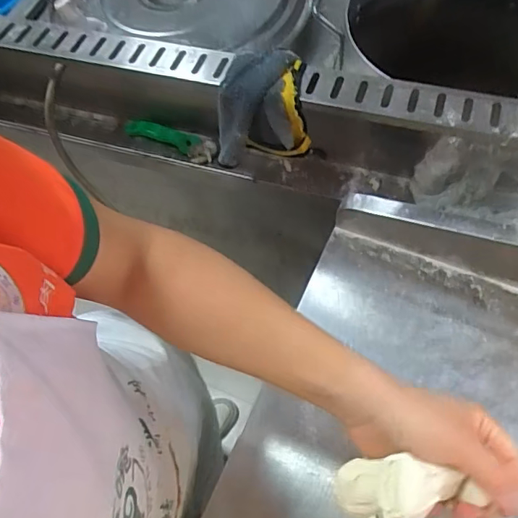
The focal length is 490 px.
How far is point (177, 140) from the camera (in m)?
0.778
